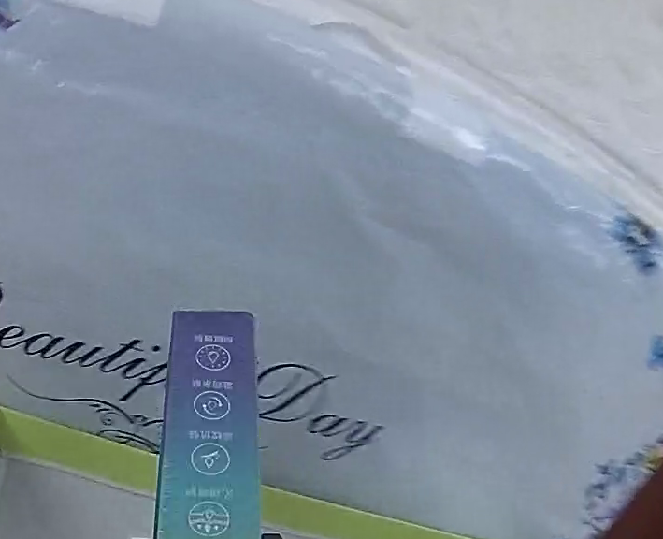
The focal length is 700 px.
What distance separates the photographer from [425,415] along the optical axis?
0.26 metres

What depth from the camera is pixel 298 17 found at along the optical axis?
0.663 feet

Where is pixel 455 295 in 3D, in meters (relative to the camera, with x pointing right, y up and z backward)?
(0.043, -0.008, -0.238)

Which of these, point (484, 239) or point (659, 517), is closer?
point (484, 239)

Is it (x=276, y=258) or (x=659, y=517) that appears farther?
(x=659, y=517)

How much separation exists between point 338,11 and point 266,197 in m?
0.07

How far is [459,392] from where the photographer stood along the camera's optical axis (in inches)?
10.15

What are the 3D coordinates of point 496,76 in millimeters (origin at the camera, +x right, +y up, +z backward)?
(58, 68, -232)

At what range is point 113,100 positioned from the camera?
18.8 cm

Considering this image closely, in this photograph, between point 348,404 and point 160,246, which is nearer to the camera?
point 160,246

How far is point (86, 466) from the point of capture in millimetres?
238

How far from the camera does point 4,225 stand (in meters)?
0.20

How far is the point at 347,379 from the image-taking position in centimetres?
24.5

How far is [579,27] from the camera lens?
22.8 centimetres

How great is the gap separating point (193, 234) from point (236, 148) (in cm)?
3.0

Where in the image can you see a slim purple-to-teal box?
(208, 500)

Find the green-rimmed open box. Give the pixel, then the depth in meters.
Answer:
[400,533], 0.279 meters

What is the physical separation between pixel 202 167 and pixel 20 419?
4.45 inches

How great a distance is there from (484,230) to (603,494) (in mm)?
159
